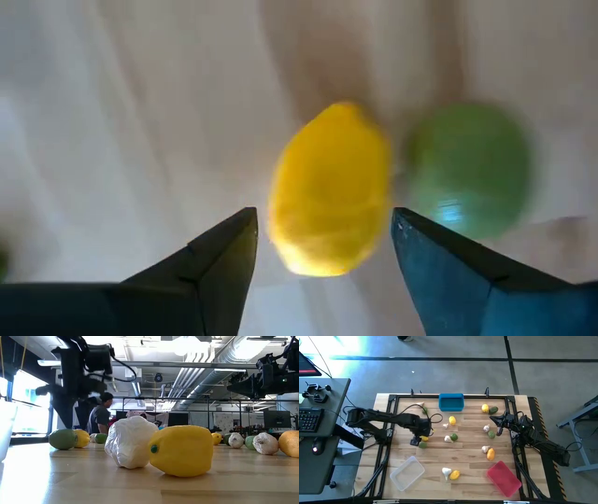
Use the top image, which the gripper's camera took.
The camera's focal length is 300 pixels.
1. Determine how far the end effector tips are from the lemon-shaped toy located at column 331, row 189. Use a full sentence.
The distance separating the lemon-shaped toy located at column 331, row 189 from the fingertips is 1.3 centimetres.
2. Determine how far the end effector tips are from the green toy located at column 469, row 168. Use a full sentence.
The distance separating the green toy located at column 469, row 168 from the fingertips is 5.2 centimetres.
